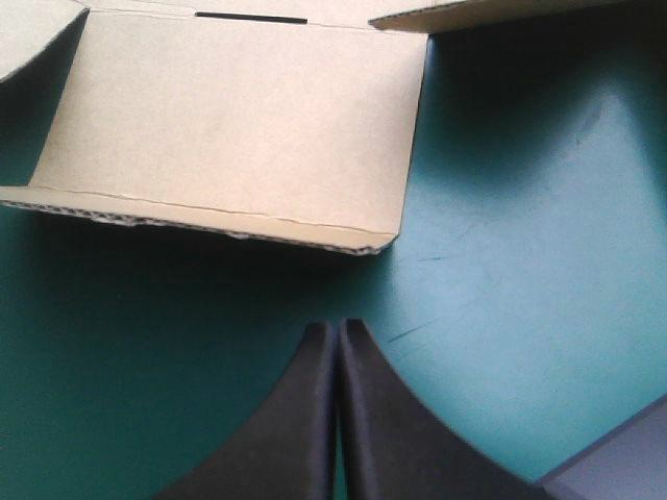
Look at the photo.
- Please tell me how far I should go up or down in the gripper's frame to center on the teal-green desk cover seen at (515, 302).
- Down by 3.1 cm.
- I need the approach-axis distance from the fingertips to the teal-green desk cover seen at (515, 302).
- 8.1 cm.
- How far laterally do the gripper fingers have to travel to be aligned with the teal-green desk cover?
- Right by 7.3 cm.
